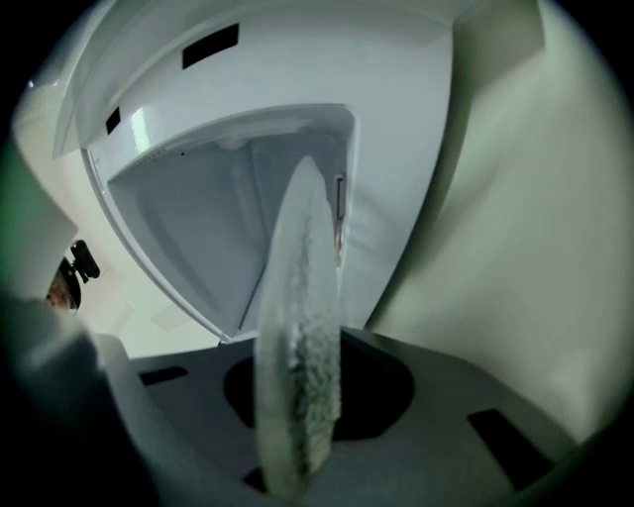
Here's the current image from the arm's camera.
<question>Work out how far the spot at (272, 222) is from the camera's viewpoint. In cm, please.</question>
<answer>33.7 cm</answer>
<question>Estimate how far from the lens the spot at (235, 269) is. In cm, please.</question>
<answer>25.9 cm</answer>
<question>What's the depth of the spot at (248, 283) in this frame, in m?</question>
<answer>0.297 m</answer>
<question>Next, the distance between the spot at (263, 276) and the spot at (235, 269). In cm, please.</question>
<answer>8.9 cm</answer>
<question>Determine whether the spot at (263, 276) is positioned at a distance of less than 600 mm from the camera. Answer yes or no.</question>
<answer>yes</answer>
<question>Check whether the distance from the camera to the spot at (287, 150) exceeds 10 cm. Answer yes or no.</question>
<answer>yes</answer>
